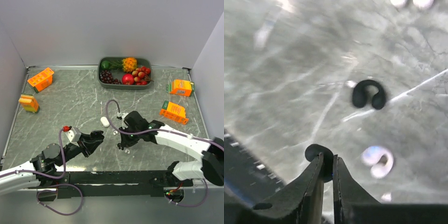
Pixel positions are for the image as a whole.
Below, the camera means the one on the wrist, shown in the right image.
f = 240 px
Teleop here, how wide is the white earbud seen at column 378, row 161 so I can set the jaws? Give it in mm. 20 millimeters wide.
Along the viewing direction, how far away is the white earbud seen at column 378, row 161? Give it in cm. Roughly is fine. Estimated at 20 centimeters.
